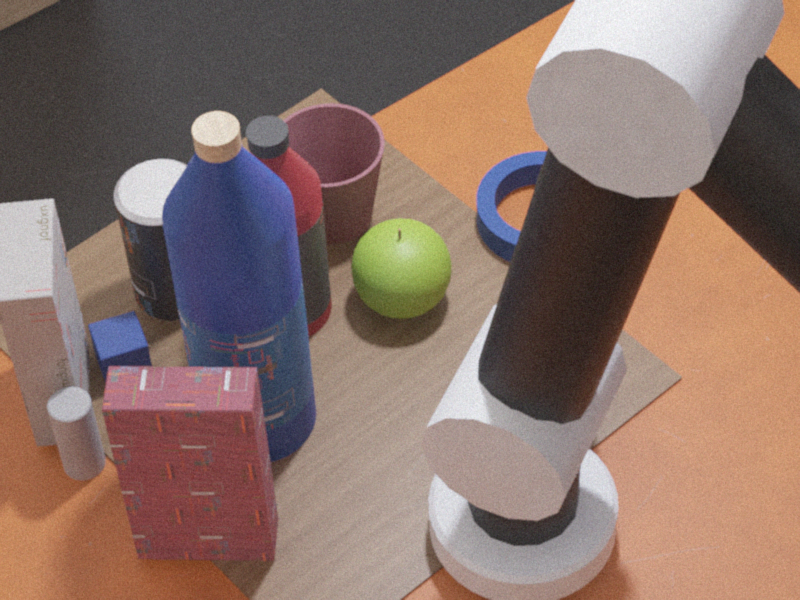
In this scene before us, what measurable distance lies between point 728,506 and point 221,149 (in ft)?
1.53

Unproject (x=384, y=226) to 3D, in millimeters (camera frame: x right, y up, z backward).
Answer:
(-12, 56, -1591)

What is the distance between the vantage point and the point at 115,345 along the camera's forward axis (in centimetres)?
156.5

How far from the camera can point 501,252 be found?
165.0 centimetres

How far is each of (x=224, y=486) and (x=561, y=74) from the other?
47.7cm

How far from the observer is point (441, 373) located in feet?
5.20

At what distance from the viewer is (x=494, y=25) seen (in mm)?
3027

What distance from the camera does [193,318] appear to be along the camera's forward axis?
142.1cm

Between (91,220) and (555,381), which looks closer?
(555,381)

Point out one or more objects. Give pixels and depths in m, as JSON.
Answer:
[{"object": "bottle", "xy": [242, 276], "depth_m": 1.371}, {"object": "box", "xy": [192, 461], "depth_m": 1.390}]

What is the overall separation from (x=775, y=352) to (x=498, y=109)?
0.33m

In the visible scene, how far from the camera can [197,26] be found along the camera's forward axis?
3.05 m

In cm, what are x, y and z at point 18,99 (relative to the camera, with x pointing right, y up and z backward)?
(-54.3, 28.5, -296.4)

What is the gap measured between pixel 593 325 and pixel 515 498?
0.18 m

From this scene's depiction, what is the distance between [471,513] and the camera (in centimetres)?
146.1

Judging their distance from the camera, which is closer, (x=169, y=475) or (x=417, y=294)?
(x=169, y=475)

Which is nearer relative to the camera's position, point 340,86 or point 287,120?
point 287,120

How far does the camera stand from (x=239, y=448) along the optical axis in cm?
137.6
